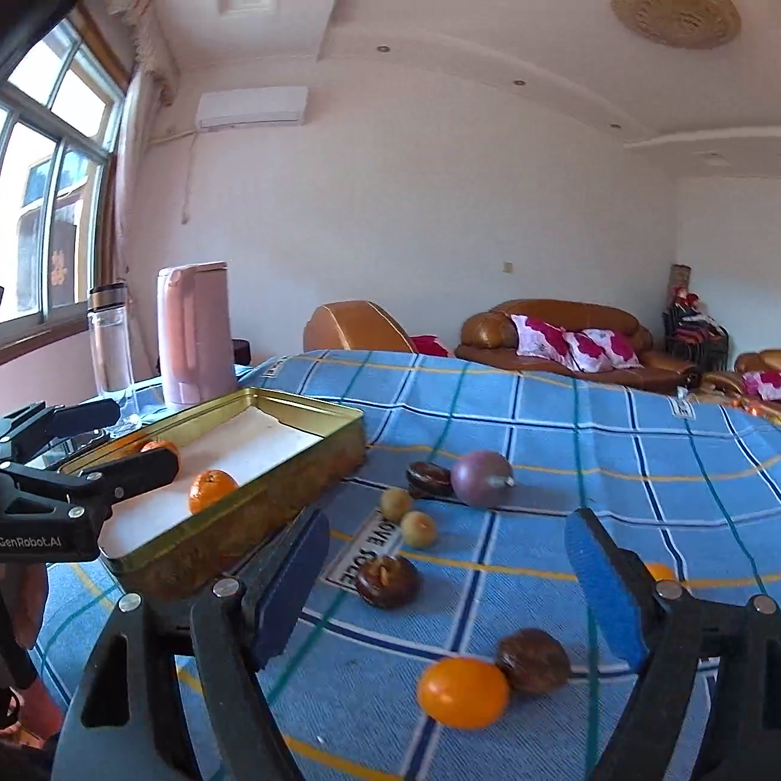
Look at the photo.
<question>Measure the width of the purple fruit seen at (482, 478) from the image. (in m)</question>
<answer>0.051 meters</answer>
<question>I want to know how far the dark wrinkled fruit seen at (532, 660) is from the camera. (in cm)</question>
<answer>Approximately 14.3 centimeters.</answer>
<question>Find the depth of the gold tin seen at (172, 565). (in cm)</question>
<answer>It's about 16.5 centimeters away.</answer>
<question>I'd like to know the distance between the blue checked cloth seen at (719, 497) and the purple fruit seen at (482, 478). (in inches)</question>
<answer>approx 10.0 inches</answer>
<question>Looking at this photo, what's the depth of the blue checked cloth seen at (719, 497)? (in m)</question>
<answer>Estimated at 0.295 meters.</answer>
